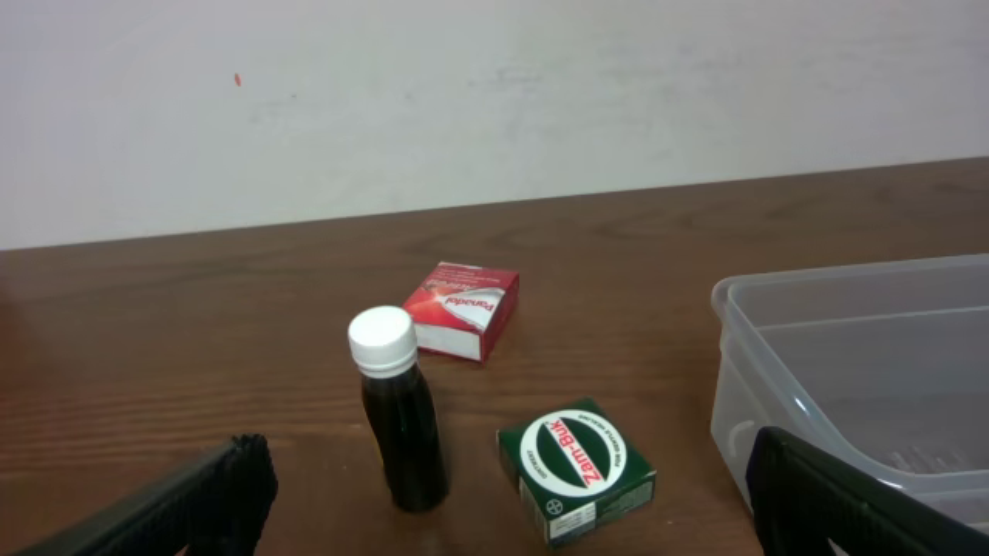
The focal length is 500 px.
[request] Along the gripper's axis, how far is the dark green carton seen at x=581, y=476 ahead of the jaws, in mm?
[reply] About 111 mm along the axis.
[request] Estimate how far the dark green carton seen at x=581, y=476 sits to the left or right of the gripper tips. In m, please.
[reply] 0.042 m right to line up with the dark green carton seen at x=581, y=476.
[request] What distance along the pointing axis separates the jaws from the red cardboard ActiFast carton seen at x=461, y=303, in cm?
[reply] That'd be 25.9 cm.
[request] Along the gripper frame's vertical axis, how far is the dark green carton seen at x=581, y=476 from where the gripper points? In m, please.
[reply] The gripper's vertical error to the dark green carton seen at x=581, y=476, expressed in its own frame, is 0.127 m down.
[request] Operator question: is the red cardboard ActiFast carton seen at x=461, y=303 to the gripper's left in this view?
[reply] yep
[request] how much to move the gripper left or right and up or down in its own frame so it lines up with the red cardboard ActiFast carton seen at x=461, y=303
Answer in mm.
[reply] The alignment correction needed for the red cardboard ActiFast carton seen at x=461, y=303 in the gripper's frame is 28 mm left and 110 mm down.
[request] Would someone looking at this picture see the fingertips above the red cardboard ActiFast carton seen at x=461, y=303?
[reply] Nope.
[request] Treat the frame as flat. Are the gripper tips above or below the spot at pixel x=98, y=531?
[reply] The gripper tips appear above the spot at pixel x=98, y=531 in the frame.
